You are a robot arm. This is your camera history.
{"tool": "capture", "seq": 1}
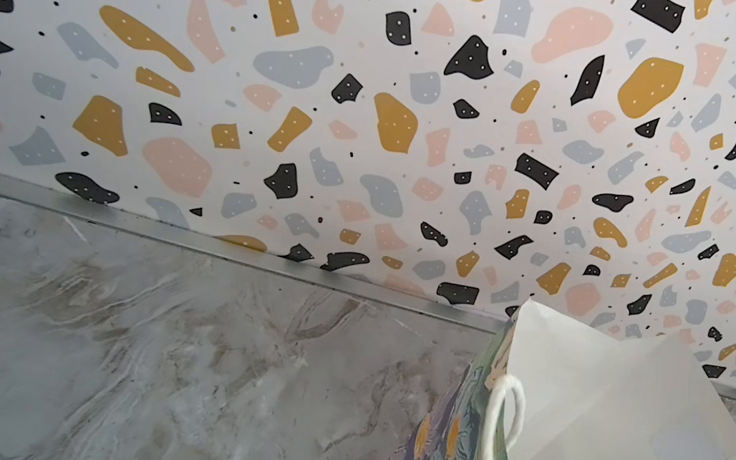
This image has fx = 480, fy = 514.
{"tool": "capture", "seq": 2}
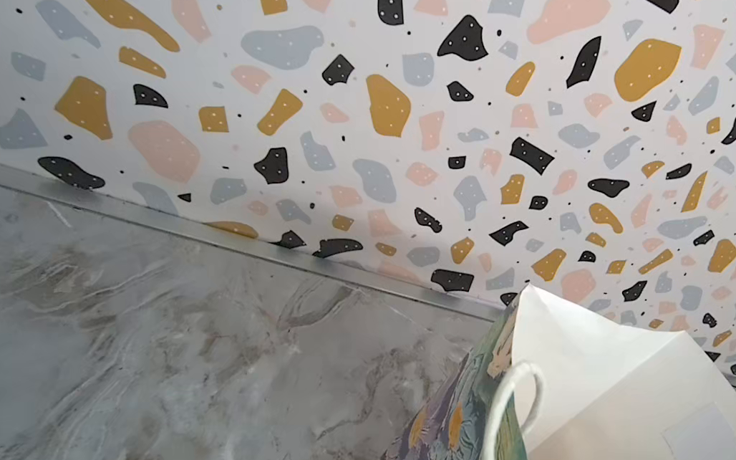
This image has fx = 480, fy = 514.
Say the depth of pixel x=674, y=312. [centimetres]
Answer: 64.8cm
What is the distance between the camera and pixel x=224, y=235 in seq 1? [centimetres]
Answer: 57.0cm
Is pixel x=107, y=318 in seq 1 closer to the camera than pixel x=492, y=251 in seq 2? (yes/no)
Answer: yes
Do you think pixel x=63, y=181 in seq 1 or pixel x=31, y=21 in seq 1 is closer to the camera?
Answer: pixel x=31, y=21 in seq 1
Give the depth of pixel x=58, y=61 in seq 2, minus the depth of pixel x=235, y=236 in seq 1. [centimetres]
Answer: -11.4cm
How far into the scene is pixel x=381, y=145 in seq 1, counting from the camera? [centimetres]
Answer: 48.8cm
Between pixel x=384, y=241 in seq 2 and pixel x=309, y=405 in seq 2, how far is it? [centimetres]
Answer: 19.9cm
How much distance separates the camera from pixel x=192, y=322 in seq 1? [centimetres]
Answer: 47.3cm
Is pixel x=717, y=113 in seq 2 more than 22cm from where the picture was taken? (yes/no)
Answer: yes
